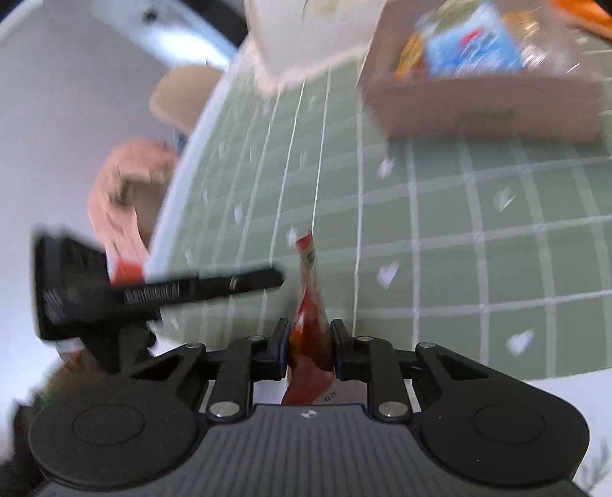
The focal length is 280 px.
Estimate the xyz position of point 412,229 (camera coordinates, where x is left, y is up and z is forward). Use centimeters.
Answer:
(-8.1, 2.3, 21.0)

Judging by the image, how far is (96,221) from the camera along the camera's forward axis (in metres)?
0.96

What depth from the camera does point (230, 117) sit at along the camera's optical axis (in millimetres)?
500

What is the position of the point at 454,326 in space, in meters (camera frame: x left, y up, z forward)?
(-0.097, -0.045, 0.169)

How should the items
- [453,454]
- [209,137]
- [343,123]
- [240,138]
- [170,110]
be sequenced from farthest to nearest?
1. [170,110]
2. [209,137]
3. [240,138]
4. [343,123]
5. [453,454]

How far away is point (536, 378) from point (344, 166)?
248mm

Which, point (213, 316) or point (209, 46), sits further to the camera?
point (209, 46)

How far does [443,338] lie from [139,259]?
3.850ft

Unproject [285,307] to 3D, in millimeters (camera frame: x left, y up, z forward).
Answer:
(21, -45, 259)

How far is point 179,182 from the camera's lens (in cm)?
53.6

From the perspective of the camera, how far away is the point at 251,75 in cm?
53.6

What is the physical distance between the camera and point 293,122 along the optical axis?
0.36 m

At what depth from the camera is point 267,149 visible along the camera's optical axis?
0.37m

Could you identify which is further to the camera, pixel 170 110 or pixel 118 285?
pixel 170 110

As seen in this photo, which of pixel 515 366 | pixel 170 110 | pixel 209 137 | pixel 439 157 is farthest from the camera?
pixel 170 110

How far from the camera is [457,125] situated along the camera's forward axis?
0.626 feet

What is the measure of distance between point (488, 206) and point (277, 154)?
263 mm

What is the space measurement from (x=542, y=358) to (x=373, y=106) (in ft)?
0.74

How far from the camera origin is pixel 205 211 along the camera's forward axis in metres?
0.41

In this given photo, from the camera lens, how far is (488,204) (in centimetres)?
17.8

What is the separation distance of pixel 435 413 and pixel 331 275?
19.1 centimetres

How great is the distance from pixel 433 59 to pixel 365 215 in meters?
0.17

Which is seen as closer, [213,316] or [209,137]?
[213,316]
